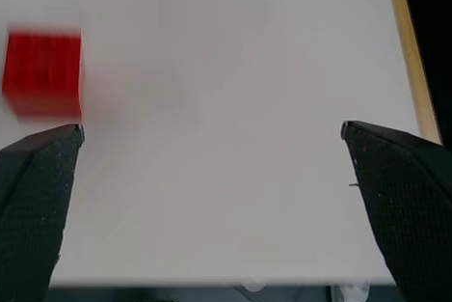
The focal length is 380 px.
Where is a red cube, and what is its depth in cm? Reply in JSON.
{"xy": [40, 73], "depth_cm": 17.3}
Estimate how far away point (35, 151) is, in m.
0.076
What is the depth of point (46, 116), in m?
0.198
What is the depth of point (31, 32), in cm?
17.8
